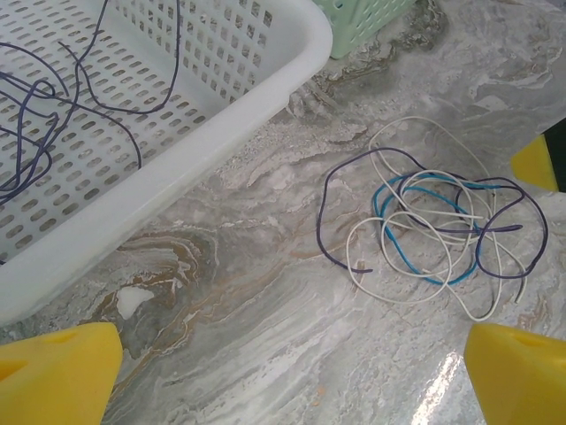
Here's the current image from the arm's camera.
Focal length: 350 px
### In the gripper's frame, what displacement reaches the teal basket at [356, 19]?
The gripper should go 5.4 centimeters right, 9.3 centimeters up and 26.2 centimeters forward.

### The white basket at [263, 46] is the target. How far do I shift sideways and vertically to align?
Move 1.8 centimeters left and 7.2 centimeters up.

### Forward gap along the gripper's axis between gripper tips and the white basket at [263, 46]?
Estimated 17.4 centimeters.

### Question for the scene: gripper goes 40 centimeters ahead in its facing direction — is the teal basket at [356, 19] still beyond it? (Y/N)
N

